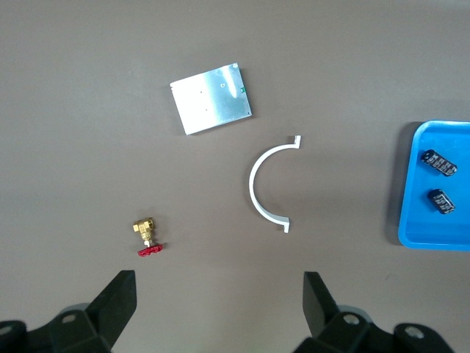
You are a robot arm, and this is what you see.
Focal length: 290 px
Input: If the curved white plastic clip tows the electrolytic capacitor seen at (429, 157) behind it, which way is the pair heading in the image, left or right?
Output: left
Input: Does the electrolytic capacitor lie within pixel columns 0 to width / 2?
Output: no
